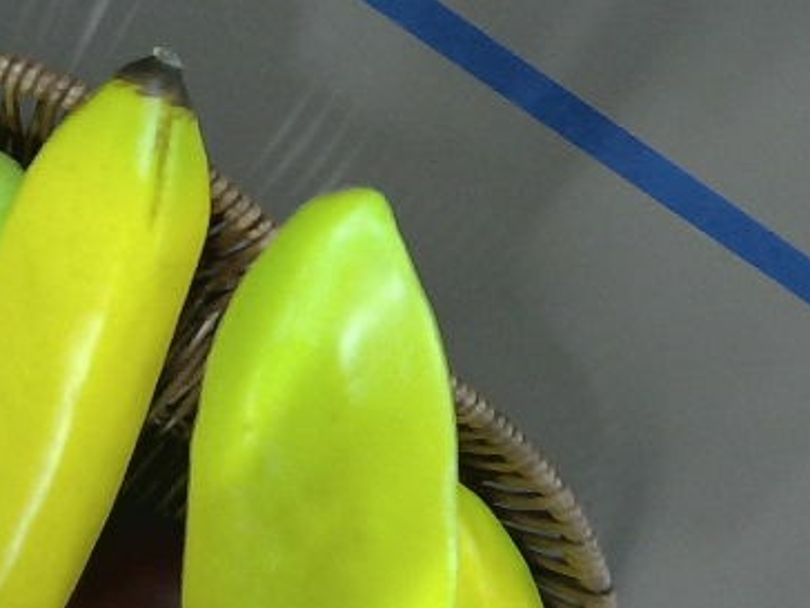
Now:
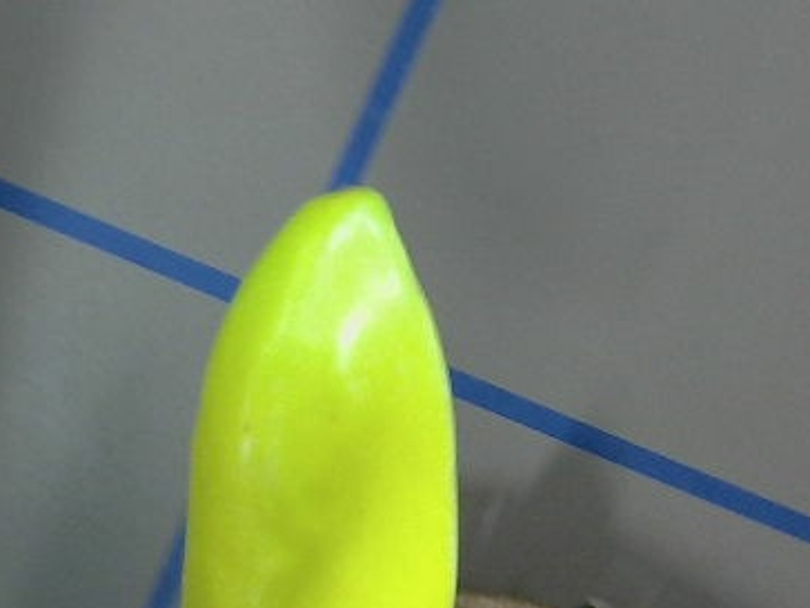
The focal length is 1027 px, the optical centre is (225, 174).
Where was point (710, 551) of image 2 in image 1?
[363, 82]
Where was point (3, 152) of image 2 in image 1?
out of view
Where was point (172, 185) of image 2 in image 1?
out of view
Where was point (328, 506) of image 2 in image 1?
moved
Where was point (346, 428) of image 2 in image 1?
moved
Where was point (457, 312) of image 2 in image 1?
out of view
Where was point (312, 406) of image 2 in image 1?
moved
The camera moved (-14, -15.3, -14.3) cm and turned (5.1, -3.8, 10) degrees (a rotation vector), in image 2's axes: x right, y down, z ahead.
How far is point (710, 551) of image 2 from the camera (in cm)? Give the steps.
In image 1: (363, 82)
Lens distortion: small
Without the rotation = (363, 82) rotated by (-5.1, 3.8, -10) degrees = (422, 144)
Parallax in y = 144 - 551 = -407 px
Pixels from centre = 144 - 174 = -30 px
Depth = (focal length * move down - pixels from centre * move ahead) / parallax = (1027 * (-15.3) - (-30) * (-14.3)) / (-407) = (-15713.1 - 429) / (-407) = -16142.1 / (-407) = 39.7 cm
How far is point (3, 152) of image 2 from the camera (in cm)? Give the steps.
In image 1: out of view, so can't triangulate
Depth ≈ 36.7 cm
